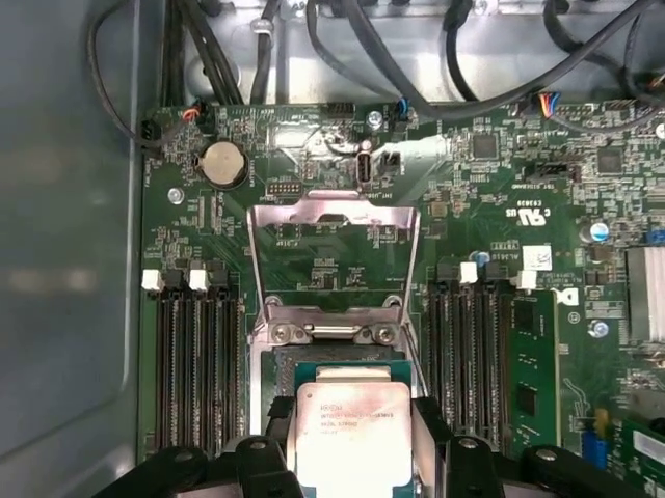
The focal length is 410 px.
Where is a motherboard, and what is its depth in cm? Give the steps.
Location: (502, 232)
Endpoints: (143, 293), (655, 302)
Span in pixels = √((655 − 143)² + (302 − 293)²) = 512 px
Actual span ≈ 22.2 cm
Depth = focal length × actual span / span in pixels = 410 × 22.2 / 512 = 17.8 cm
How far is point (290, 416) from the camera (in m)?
0.135
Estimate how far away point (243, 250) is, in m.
0.193
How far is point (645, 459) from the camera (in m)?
0.151
